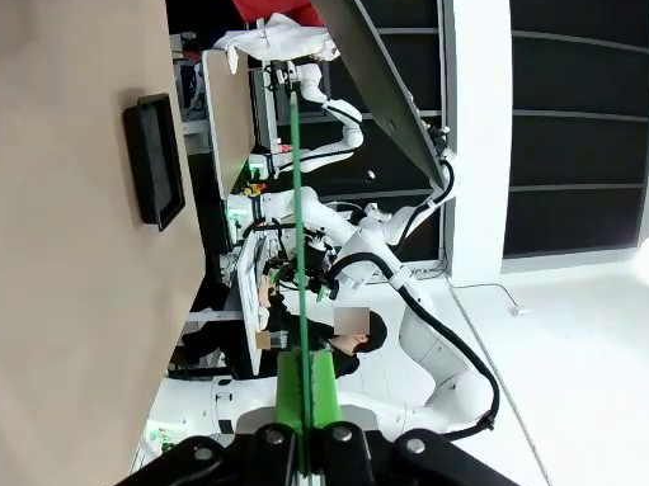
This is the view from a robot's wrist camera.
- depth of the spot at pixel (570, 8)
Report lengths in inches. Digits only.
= 155.9
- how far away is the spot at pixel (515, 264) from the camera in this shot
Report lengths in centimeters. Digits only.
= 529.6
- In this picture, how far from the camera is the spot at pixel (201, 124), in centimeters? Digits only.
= 181.5
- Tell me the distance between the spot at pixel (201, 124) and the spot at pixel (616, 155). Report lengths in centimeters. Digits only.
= 505.2
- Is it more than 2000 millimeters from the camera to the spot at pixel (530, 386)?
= Yep
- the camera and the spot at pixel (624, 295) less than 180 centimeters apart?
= Nope
